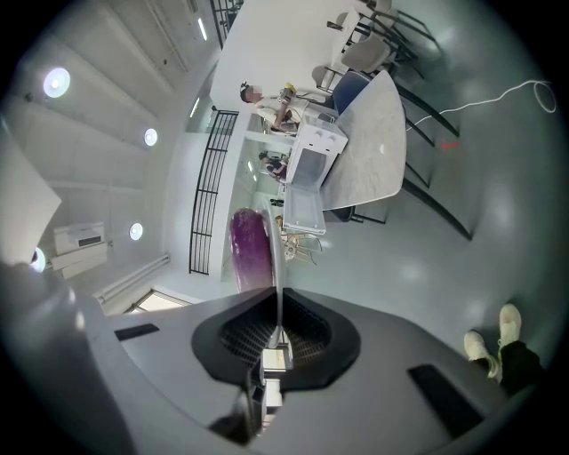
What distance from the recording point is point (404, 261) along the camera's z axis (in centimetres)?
82.1

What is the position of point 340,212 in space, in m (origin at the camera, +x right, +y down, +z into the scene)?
(0.440, -0.098, 1.012)

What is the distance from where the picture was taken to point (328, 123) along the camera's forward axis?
2.274ft

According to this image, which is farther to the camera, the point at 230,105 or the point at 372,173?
the point at 230,105

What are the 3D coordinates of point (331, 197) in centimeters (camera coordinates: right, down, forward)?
(27.8, -16.4, 76.5)

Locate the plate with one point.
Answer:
[276, 266]

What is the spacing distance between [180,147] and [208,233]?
3401 mm

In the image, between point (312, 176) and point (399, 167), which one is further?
point (312, 176)

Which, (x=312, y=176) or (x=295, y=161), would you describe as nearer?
(x=295, y=161)

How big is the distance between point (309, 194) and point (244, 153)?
14.348 feet

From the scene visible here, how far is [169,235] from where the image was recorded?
164.62 inches

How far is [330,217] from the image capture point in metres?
1.01

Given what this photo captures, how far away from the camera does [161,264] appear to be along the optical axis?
4.00m

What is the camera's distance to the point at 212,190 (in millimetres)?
4215

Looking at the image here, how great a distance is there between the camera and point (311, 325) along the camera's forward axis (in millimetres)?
73

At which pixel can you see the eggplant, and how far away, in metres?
(249, 250), 0.117 metres

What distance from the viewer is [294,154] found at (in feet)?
2.43

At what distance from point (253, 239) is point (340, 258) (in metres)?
1.89

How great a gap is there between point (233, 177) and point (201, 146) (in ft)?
5.79
